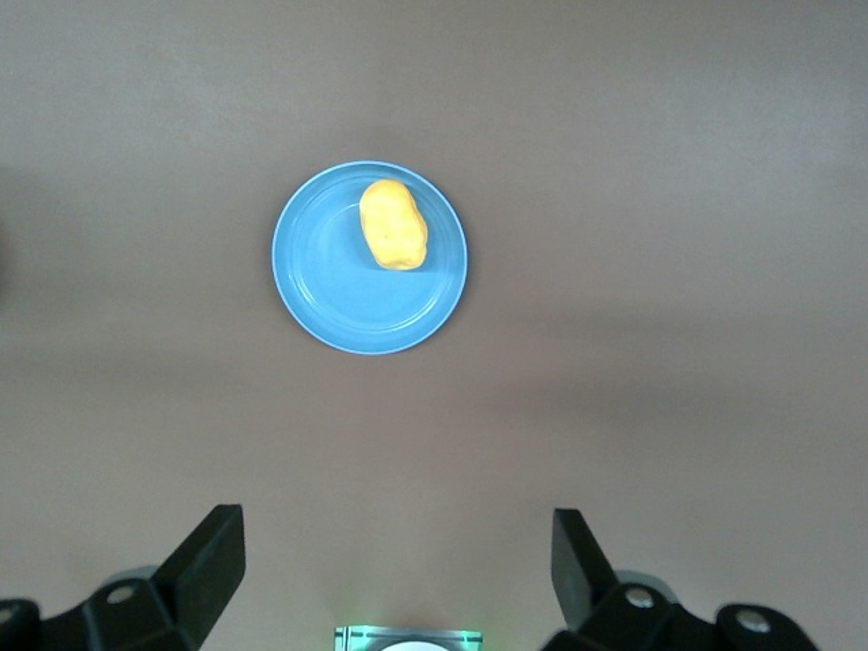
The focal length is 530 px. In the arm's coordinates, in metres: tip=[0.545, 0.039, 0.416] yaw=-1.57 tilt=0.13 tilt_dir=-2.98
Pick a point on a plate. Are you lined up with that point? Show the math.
Plate: at (362, 308)
Going straight down, the gripper lands at: (414, 292)
Offset right in the picture ≈ -0.056 m
Offset up in the picture ≈ -0.017 m
Picture right, in the arm's axes = (cos(yaw), sin(yaw)) = (cos(-1.57), sin(-1.57)) = (0.001, -1.000)
Picture up, in the arm's axes = (-sin(yaw), cos(yaw)) = (1.000, 0.001)
Move = offset right × picture right + offset up × picture up = -0.056 × (0.001, -1.000) + (-0.017) × (1.000, 0.001) = (-0.017, 0.056) m
Target = tip + move = (0.545, 0.039) + (-0.017, 0.056) = (0.528, 0.095) m
Length of the move = √((-0.017)² + 0.056²) = 0.059 m
Lined up (within 0.02 m)? 0.059 ≥ 0.02, so no
